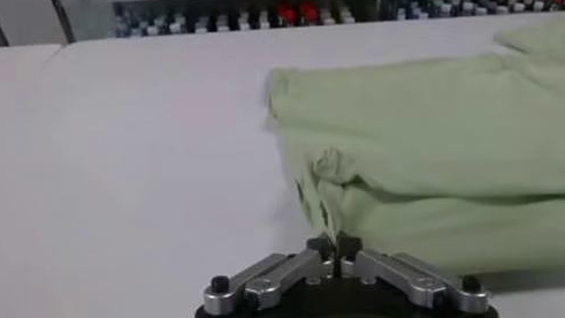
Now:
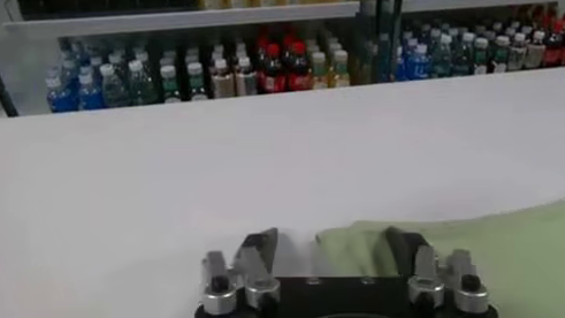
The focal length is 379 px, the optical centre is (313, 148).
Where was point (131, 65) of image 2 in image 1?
[171, 26]
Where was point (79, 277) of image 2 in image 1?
[142, 104]
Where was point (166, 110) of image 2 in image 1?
[192, 36]
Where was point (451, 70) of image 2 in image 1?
hidden
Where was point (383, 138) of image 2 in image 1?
[329, 53]
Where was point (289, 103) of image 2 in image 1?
[273, 34]
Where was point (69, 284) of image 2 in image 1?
[137, 106]
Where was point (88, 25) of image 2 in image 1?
out of view
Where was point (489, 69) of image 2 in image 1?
hidden
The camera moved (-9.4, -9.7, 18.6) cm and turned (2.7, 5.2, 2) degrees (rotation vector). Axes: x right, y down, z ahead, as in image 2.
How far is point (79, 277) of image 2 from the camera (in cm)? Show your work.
Same point in image 1: (142, 104)
Lens distortion: small
Without the rotation = (142, 104) rotated by (-2.7, -5.2, -2) degrees = (98, 127)
Disparity in y = 127 - 277 = -150 px
Pixels from centre = 127 - 148 = -21 px
Depth = (focal length * move down - pixels from centre * move ahead) / disparity = (379 * (-9.7) - (-21) * 18.6) / (-150) = (-3676.3 - (-390.6)) / (-150) = -3285.7 / (-150) = 21.9 cm
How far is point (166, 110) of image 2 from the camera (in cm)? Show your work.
Same point in image 1: (192, 36)
Lens distortion: small
Without the rotation = (192, 36) rotated by (-2.7, -5.2, -2) degrees = (151, 57)
Disparity in y = 57 - 110 = -53 px
Pixels from centre = 57 - 148 = -91 px
Depth = (focal length * move down - pixels from centre * move ahead) / disparity = (379 * (-9.7) - (-91) * 18.6) / (-53) = (-3676.3 - (-1692.6)) / (-53) = -1983.7 / (-53) = 37.4 cm
